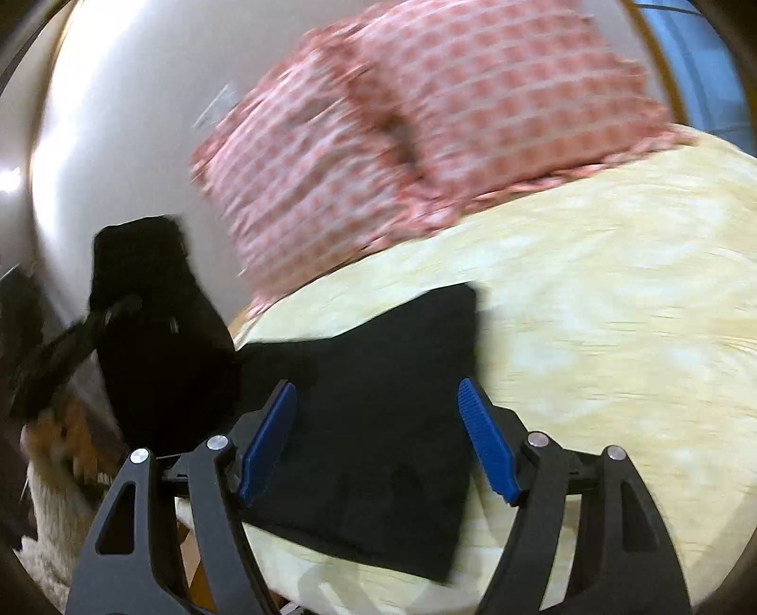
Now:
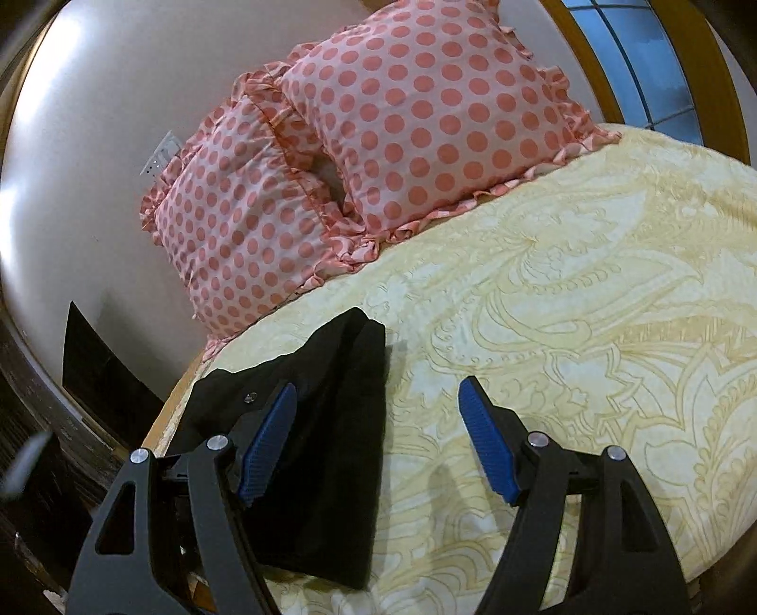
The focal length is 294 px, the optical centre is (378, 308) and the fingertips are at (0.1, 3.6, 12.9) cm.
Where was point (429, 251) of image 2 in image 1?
[515, 223]
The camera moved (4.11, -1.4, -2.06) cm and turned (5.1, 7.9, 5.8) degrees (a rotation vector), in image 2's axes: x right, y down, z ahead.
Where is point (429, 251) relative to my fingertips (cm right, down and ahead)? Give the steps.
In image 1: (515, 223)
Lens distortion: too large to triangulate
Depth by eye ≈ 33.2 cm
Right of the camera ≈ 6.0 cm
Down from the camera ≈ -6.6 cm
From the fingertips = (right, down, depth) − fingertips = (6.0, -6.6, 33.2) − (0.1, 3.6, 12.9) = (5.9, -10.2, 20.3) cm
Between the fingers? no
